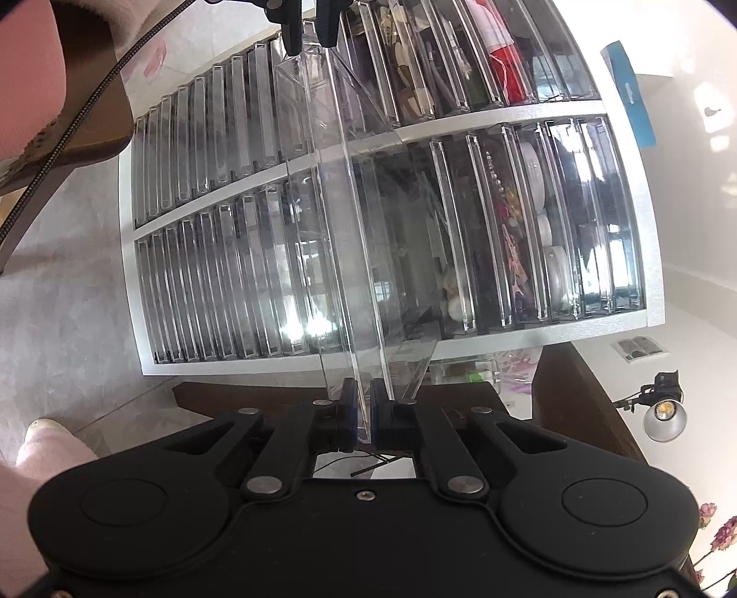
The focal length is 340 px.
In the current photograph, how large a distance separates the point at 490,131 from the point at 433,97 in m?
0.085

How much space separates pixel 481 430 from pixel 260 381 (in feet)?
1.868

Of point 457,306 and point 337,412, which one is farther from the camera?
point 457,306

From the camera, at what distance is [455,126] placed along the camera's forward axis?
1.161ft

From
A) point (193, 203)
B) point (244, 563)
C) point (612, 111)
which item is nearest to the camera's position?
point (244, 563)

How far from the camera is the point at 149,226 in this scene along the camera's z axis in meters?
0.520

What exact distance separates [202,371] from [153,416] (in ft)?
0.683

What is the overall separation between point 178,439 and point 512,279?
0.368 meters

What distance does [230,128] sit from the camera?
450 mm

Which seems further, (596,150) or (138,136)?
(138,136)

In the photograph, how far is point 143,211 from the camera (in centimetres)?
52.4

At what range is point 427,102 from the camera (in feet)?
1.200

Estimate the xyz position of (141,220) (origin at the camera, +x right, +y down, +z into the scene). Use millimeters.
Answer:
(-415, -154, 528)

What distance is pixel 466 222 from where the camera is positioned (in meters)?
0.371

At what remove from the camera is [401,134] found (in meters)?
0.374

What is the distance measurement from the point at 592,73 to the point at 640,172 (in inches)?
5.49

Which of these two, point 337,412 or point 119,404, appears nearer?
point 337,412

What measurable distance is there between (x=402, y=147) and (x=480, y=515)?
1.243 feet

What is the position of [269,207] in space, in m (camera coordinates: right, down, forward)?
(-0.129, -0.131, 0.445)

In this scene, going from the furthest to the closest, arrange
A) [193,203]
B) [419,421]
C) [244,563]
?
1. [193,203]
2. [419,421]
3. [244,563]

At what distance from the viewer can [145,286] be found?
0.540 meters

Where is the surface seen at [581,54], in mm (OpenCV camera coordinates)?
(280, -321, 284)

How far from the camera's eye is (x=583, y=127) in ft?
1.006
